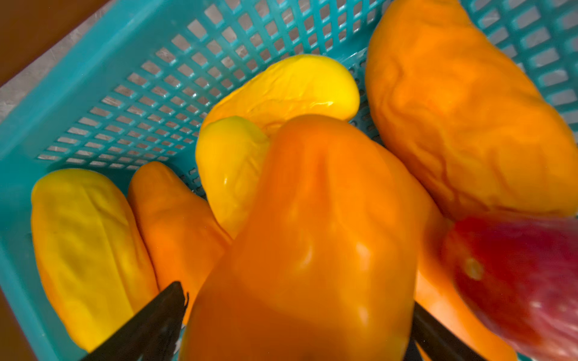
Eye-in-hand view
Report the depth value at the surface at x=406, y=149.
118 mm.
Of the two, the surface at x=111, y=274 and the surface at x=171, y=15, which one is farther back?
The surface at x=111, y=274 is the more distant one.
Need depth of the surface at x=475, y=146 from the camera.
The depth is 100 mm.
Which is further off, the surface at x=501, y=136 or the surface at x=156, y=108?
The surface at x=156, y=108 is further away.
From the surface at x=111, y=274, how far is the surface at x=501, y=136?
223 mm or so.
